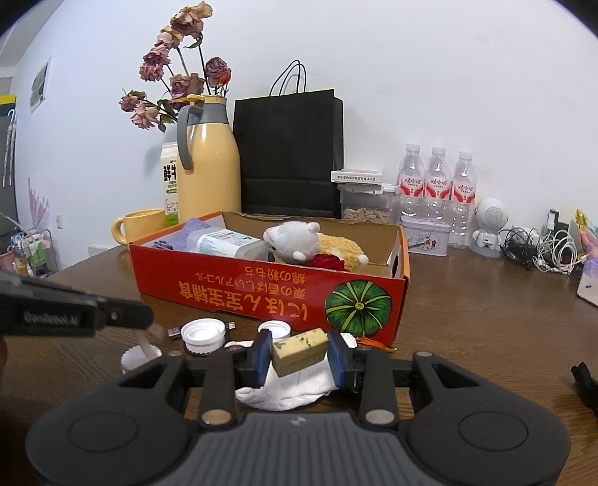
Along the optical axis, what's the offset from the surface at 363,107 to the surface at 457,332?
around -31.3cm
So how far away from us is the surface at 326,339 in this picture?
around 13.7cm
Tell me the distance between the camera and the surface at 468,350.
around 23.0cm
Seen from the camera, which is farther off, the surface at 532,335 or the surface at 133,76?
the surface at 133,76
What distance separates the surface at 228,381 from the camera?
around 7.3cm
